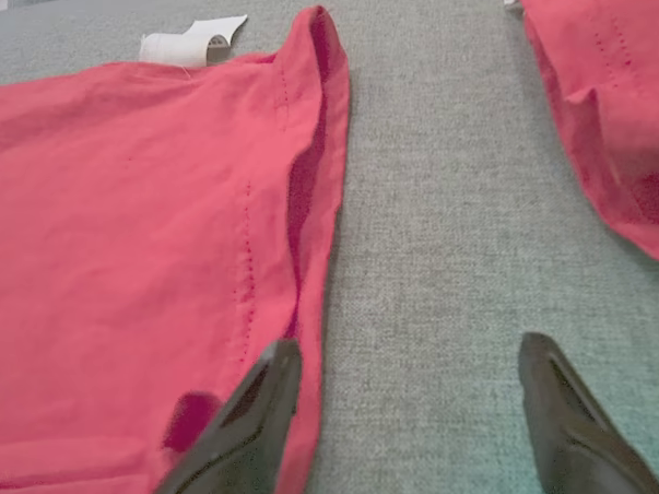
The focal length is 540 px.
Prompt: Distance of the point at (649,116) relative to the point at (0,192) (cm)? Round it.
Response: Measured in 3D, the distance from the point at (0,192) to the point at (649,116) is 19 cm.

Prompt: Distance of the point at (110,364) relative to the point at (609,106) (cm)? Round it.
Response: Measured in 3D, the distance from the point at (609,106) to the point at (110,364) is 13 cm.

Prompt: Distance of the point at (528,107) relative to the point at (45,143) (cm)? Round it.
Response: Measured in 3D, the distance from the point at (45,143) to the point at (528,107) is 17 cm.

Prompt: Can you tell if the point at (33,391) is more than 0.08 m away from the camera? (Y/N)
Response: Y

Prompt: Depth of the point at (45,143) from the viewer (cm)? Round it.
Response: In this image, the depth of the point at (45,143) is roughly 21 cm.

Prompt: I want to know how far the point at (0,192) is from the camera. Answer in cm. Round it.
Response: The range from the camera to the point at (0,192) is 19 cm.

